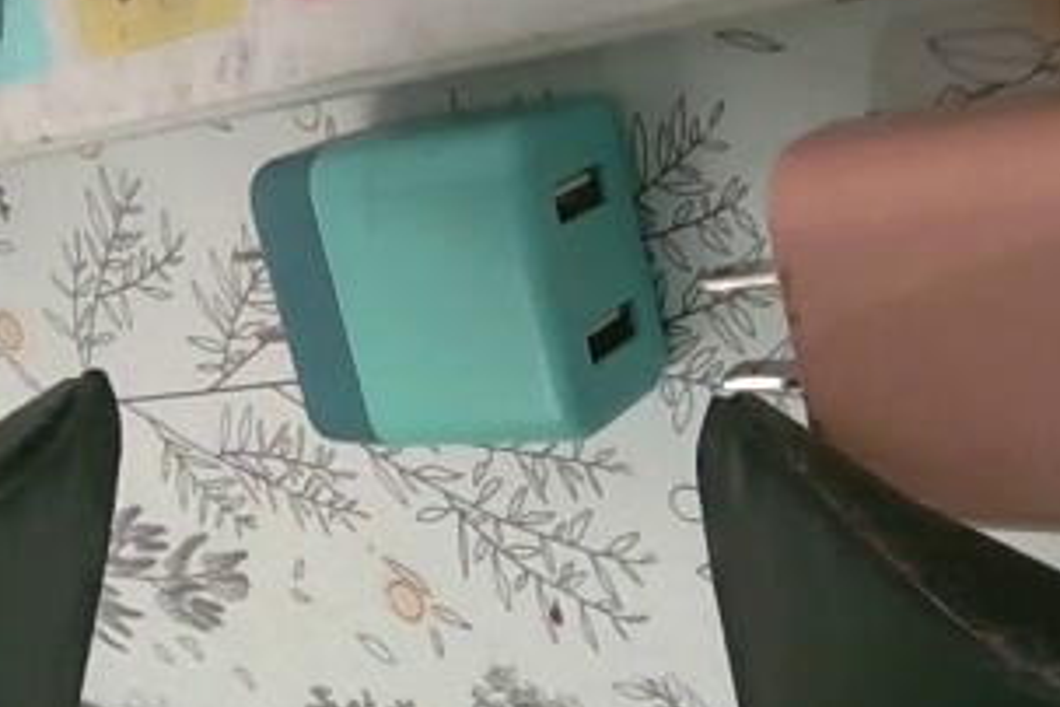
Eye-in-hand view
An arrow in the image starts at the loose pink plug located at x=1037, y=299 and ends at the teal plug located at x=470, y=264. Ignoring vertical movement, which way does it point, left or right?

Left

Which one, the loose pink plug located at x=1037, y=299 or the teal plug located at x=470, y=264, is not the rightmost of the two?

The teal plug

